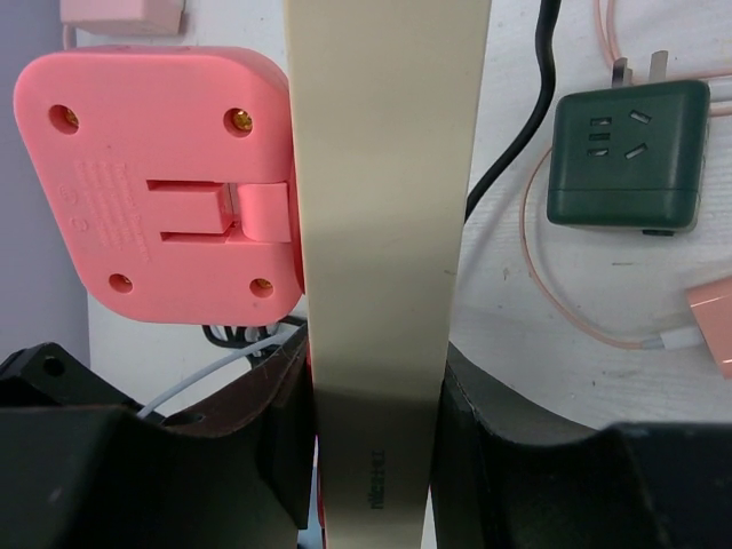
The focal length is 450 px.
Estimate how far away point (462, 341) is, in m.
0.29
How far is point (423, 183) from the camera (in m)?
0.08
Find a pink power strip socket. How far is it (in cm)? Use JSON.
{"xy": [158, 145], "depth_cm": 9.1}
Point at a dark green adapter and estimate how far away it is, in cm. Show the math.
Location: (629, 142)
Edges: (621, 226), (634, 86)
Size in the image = √((634 - 621)² + (226 - 86)²) = 141 px
Real size ≈ 5.6 cm
Depth = focal length · real size / size in the image = 450 · 5.6 / 141 = 17.9 cm
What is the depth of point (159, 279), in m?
0.11
